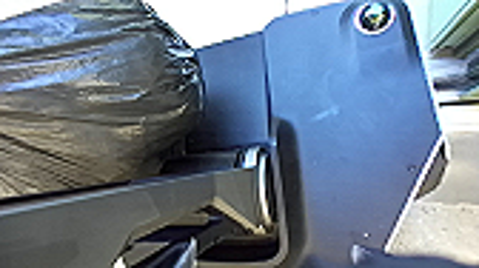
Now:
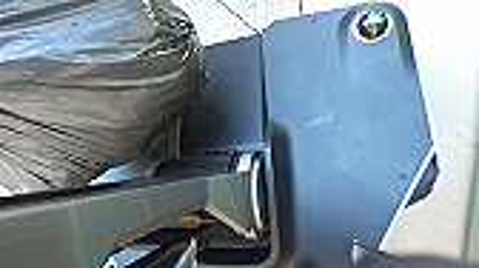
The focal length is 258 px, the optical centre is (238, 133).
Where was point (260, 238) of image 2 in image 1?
[269, 234]
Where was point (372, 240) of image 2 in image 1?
[380, 235]
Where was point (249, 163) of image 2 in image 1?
[255, 159]
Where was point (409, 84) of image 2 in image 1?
[414, 75]
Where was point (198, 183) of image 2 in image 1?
[203, 180]
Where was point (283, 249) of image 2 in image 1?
[292, 245]
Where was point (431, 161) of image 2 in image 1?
[440, 150]
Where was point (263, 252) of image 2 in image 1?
[272, 249]
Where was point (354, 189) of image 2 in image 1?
[362, 181]
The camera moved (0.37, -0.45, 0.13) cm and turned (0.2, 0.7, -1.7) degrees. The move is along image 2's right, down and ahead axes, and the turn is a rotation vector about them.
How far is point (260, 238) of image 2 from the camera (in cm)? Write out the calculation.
Match in image 1: (269, 234)
Lens distortion: small
Without the rotation = (269, 234) rotated by (-0.2, -0.7, 1.7) degrees = (263, 236)
Disparity in x = 263 - 260 = 3 px, too small to triangulate
Estimated depth ~ 38.8 cm
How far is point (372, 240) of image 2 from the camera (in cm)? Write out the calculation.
Match in image 1: (380, 235)
Lens distortion: small
Without the rotation = (380, 235) rotated by (-0.2, -0.7, 1.7) degrees = (373, 239)
Disparity in x = 373 - 372 = 1 px, too small to triangulate
Estimated depth ~ 35.0 cm
